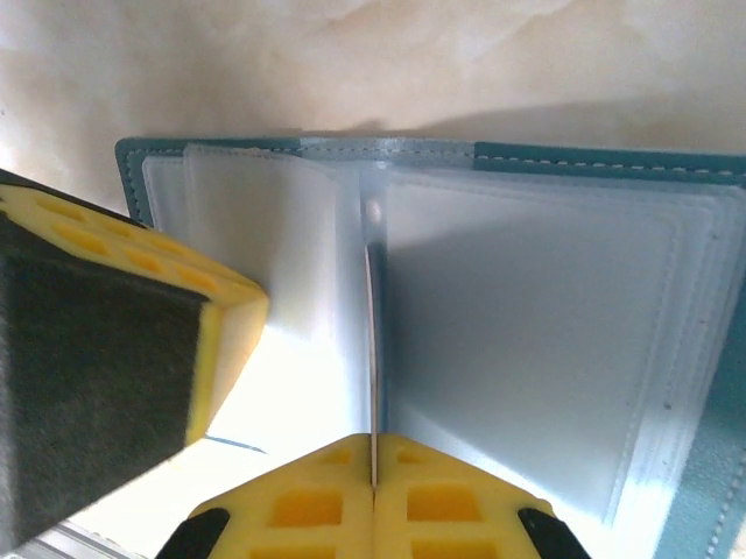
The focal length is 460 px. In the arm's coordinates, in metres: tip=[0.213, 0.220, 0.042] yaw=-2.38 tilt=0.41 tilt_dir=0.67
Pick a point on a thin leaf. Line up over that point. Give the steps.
Thin leaf: pixel (372, 349)
Going straight down, the gripper lands at: (424, 372)
Gap right in the picture ~ -0.013 m
Gap up in the picture ~ 0.007 m
Picture right, in the arm's axes = (cos(yaw), sin(yaw)) = (cos(-2.38), sin(-2.38)) = (-0.724, -0.690)
Picture up, in the arm's axes = (-sin(yaw), cos(yaw)) = (0.690, -0.724)
Move = gap right * picture right + gap up * picture up = -0.013 * (-0.724, -0.690) + 0.007 * (0.690, -0.724) = (0.014, 0.004) m
New position = tip + move = (0.213, 0.220) + (0.014, 0.004) = (0.227, 0.224) m
Distance to move = sqrt(0.014**2 + 0.004**2) = 0.015 m
Lined up to begin with (within 0.02 m)? 0.015 < 0.02, so yes
